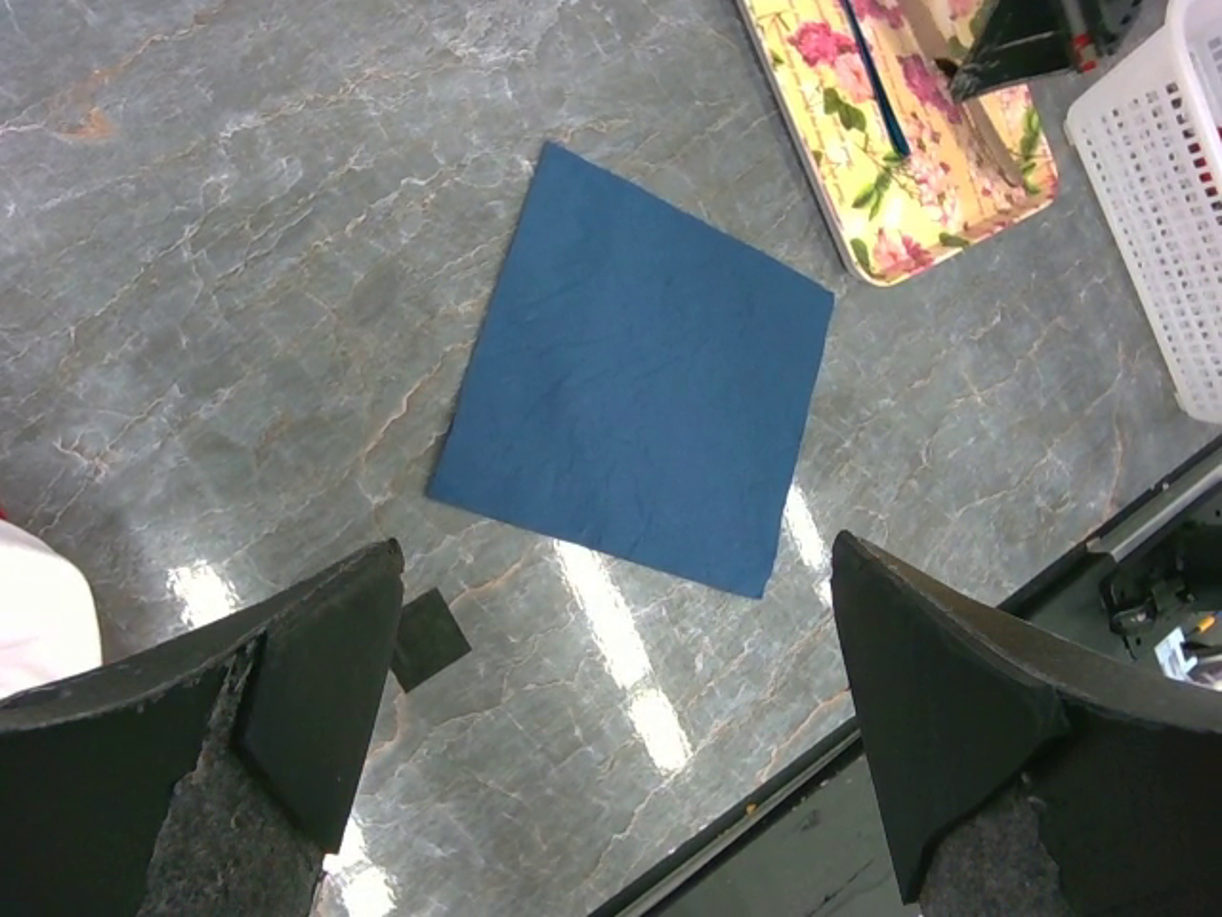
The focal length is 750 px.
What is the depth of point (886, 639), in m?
0.118
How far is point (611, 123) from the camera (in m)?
0.414
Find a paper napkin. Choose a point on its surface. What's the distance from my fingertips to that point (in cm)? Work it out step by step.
Where the fingertips would meet: at (613, 554), depth ≈ 14.9 cm
Paper napkin: at (642, 392), depth ≈ 41.2 cm
Ahead = object depth − fingertip depth = 41.2 − 14.9 = 26.3 cm
Right of the fingertips ≈ 1.3 cm
Down from the fingertips ≈ -5.6 cm
Straight-line distance = √(ahead² + right² + down²) = √(26.3² + 1.3² + (-5.6)²) = 26.9 cm
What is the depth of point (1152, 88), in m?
0.498
